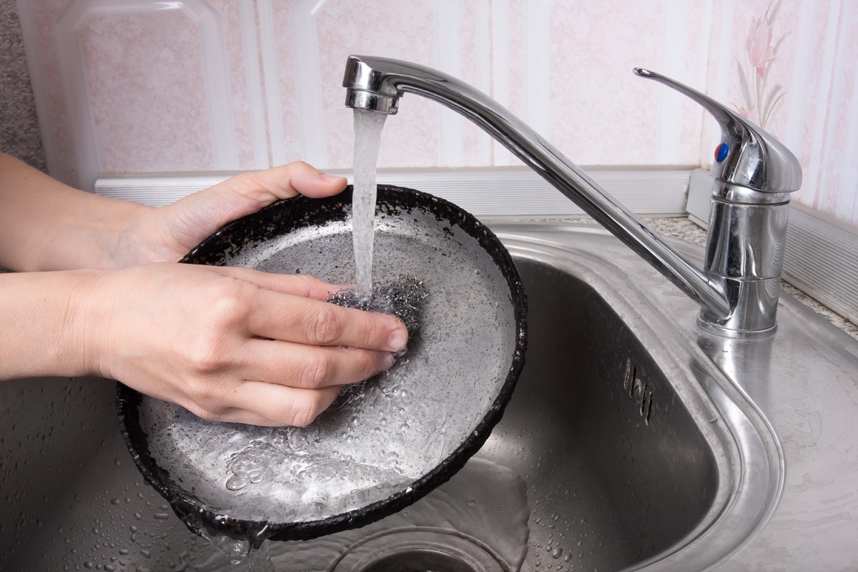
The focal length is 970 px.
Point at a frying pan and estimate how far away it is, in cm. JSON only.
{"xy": [381, 412], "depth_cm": 52.3}
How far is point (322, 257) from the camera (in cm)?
58.8
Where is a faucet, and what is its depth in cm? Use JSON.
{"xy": [733, 193], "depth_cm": 51.4}
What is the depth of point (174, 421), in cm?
51.4
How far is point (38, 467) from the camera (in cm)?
57.8
